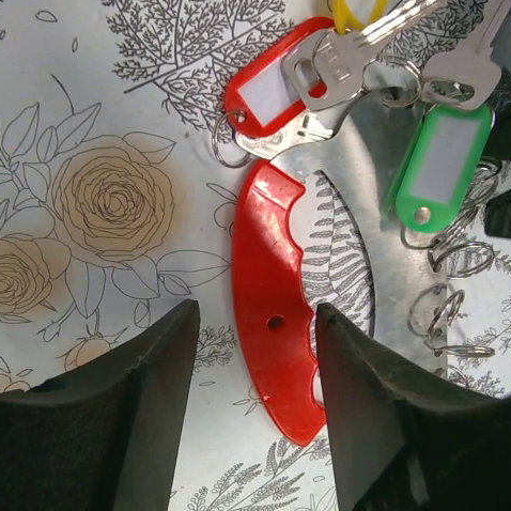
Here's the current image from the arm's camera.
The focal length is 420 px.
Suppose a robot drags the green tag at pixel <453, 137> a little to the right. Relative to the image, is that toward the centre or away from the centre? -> Away from the centre.
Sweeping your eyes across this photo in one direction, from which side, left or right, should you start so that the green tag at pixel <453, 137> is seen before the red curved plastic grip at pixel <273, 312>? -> Right.
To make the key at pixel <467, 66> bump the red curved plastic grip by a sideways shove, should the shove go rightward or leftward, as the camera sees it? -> Leftward.
